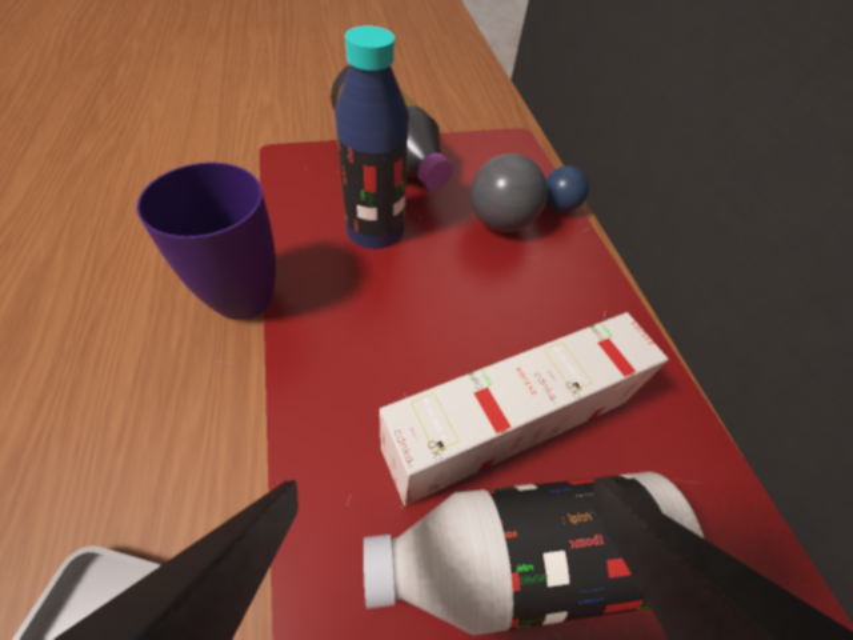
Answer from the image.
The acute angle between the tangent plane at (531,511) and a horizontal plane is 26 degrees.
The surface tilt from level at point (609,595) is 51 degrees.
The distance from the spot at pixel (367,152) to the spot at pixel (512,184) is 12.1 centimetres.
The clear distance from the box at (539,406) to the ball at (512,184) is 12.5 centimetres.
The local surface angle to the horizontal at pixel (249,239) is 89 degrees.
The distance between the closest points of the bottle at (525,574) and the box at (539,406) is 1.1 centimetres.
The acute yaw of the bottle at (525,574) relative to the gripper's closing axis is 7 degrees.
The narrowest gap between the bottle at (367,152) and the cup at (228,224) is 6.8 centimetres.
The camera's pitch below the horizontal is 54 degrees.
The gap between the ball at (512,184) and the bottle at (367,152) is 5.8 centimetres.
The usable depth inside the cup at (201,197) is 8.9 centimetres.
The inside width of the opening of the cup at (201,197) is 6.7 centimetres.
